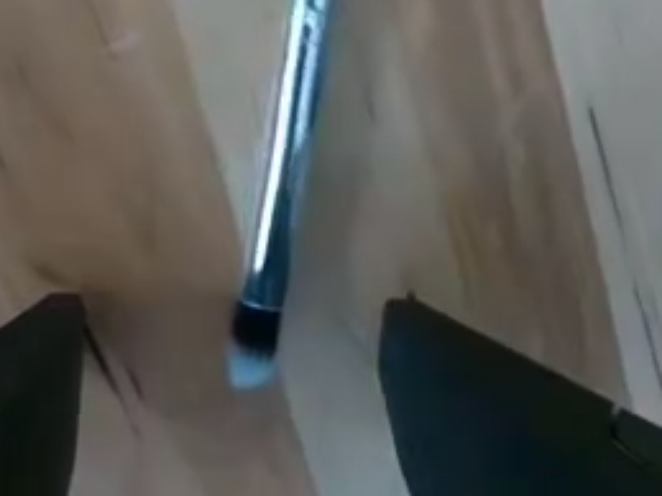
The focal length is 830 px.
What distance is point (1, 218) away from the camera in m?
0.10

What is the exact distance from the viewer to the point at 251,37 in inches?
3.98

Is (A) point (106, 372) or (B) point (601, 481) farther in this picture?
(A) point (106, 372)

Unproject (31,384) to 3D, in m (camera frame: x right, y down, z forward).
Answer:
(-0.028, 0.013, 0.076)

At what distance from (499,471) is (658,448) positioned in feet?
0.05

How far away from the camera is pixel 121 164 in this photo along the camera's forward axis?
10.1cm

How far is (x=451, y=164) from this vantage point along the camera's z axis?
10.9cm

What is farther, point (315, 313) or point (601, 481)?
point (315, 313)

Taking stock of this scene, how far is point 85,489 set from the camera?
0.11m

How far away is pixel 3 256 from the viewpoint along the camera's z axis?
10.1 centimetres

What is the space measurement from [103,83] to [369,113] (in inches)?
1.31

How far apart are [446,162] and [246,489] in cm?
5.1

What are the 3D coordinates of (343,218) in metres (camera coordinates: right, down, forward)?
(0.001, -0.004, 0.108)

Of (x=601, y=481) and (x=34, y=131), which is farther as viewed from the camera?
(x=34, y=131)

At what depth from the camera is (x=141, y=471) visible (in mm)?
110

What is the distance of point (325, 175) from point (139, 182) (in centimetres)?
2.4

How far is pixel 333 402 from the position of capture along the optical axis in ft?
0.37

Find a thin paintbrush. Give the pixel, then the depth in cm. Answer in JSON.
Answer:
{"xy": [295, 72], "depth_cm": 10.2}
